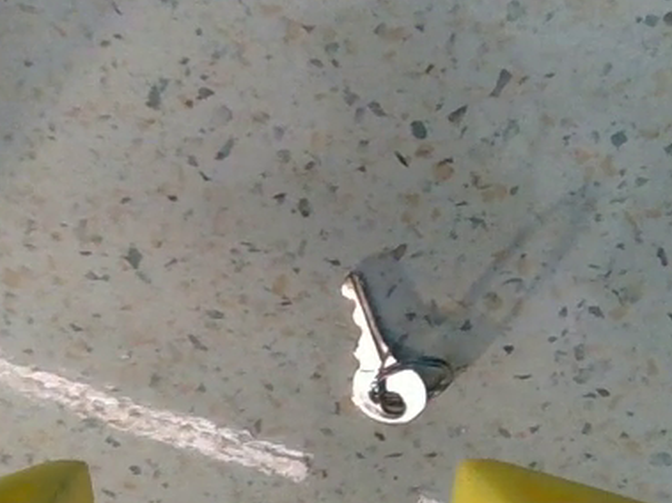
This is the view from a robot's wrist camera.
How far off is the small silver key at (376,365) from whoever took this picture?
0.134 metres or so.
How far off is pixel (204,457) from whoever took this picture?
0.144 metres or so.
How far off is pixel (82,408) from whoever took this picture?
0.142 metres or so.
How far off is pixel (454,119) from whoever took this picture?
0.122 metres or so.
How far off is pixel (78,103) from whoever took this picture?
0.125 metres or so.
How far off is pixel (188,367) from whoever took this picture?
0.138 metres or so.
